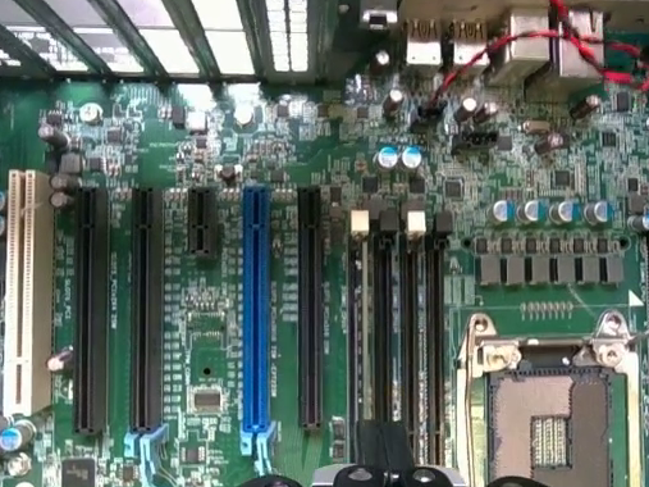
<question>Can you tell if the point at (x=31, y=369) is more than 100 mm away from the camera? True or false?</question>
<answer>true</answer>
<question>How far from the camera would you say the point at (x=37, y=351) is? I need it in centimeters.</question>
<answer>Looks like 18.2 cm.</answer>
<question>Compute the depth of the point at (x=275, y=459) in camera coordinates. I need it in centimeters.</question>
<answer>Its depth is about 19.4 cm.</answer>
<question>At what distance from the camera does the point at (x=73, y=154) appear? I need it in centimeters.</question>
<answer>Looks like 19.5 cm.</answer>
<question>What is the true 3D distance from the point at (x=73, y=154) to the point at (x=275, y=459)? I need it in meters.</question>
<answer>Around 0.140 m, point to point.</answer>
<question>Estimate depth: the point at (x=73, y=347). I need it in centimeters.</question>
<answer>About 18.5 cm from the camera.</answer>
